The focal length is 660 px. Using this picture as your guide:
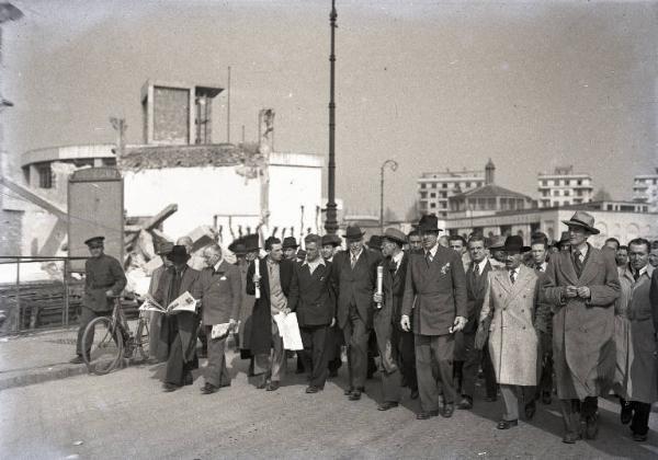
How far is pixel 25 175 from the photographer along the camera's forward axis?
47.5 m

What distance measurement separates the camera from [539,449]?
234 inches

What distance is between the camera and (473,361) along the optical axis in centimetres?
790

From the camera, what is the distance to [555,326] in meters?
6.43

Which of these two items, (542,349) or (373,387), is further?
(373,387)

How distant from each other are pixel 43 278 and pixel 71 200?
2.16 metres

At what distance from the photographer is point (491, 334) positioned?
6.96m

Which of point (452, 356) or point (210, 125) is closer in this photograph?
point (452, 356)

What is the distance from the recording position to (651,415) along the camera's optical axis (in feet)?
24.1

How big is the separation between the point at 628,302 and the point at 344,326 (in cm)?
334

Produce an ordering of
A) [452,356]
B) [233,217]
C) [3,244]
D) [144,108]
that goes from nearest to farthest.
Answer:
[452,356]
[3,244]
[233,217]
[144,108]

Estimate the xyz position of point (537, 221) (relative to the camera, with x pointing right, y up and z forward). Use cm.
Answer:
(1977, 78, 6259)

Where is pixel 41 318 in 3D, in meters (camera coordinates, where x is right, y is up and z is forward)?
(-5.92, -1.81, 13.59)

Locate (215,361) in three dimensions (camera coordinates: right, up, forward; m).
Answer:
(-1.45, -1.69, 8.47)

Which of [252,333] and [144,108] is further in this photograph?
[144,108]

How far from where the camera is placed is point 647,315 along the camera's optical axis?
6.60 meters

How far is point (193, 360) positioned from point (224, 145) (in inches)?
885

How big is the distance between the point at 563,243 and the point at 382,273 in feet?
8.97

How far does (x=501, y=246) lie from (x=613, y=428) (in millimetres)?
2620

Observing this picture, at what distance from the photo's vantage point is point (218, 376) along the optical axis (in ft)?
27.8

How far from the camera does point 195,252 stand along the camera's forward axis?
65.0 feet

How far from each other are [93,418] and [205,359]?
4079 millimetres

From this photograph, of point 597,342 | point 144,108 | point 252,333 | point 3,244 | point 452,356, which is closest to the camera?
point 597,342
